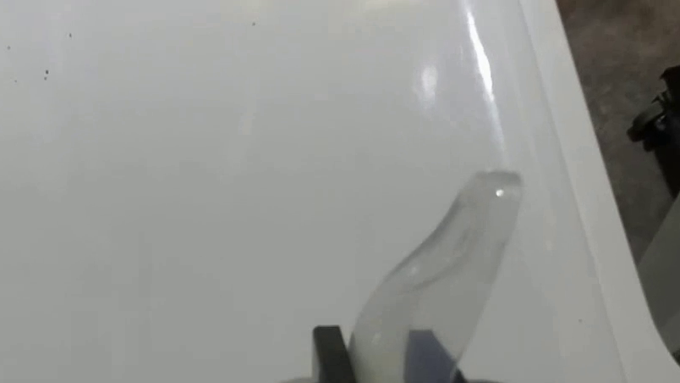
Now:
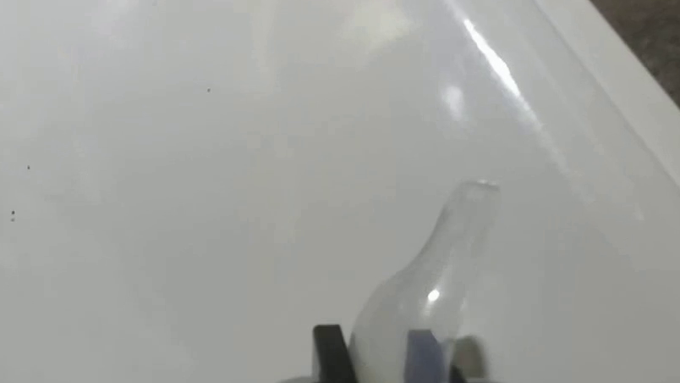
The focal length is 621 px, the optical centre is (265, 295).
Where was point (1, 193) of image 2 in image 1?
[34, 42]
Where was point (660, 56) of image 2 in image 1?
[615, 106]
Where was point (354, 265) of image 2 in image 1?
[333, 204]
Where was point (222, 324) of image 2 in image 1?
[213, 219]
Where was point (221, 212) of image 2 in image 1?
[235, 126]
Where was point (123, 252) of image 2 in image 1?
[140, 133]
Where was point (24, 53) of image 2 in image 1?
out of view
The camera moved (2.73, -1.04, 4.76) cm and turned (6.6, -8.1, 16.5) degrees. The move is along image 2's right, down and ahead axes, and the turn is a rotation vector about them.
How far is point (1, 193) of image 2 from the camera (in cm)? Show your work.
Match in image 1: (34, 42)
Lens distortion: small
With the camera's turn undone = (34, 42) rotated by (-6.6, 8.1, -16.5) degrees = (87, 188)
Parallax in x = 87 - 1 = 86 px
Pixels from centre = 87 - 265 = -178 px
Depth = (focal length · move right - pixels from centre · move ahead) / parallax = (621 · 2.73 - (-178) · 4.76) / 86 = (1695.33 - (-847.28)) / 86 = 2542.61 / 86 = 29.6 cm
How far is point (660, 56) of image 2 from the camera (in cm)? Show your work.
Match in image 1: (615, 106)
Lens distortion: small
With the camera's turn undone = (615, 106) rotated by (-6.6, 8.1, -16.5) degrees = (659, 60)
Parallax in y = 60 - 56 = 4 px, too small to triangulate
Depth ≈ 113.0 cm
